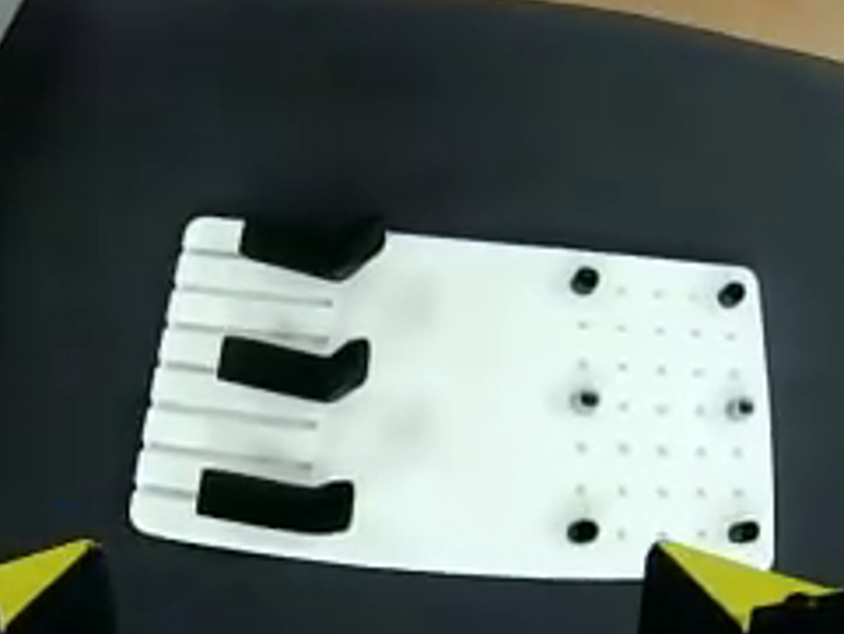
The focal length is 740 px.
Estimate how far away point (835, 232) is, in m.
0.378
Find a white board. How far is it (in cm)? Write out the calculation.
Location: (471, 457)
Edges: (448, 571), (480, 243)
Size in the image = sqrt((480 - 448)^2 + (571 - 243)^2) = 330 px
Real size: about 15.6 cm
Distance from the camera = focal length * real size / size in the image = 740 * 15.6 / 330 = 35.0 cm
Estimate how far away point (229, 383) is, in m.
0.331
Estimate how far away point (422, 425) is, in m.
0.327
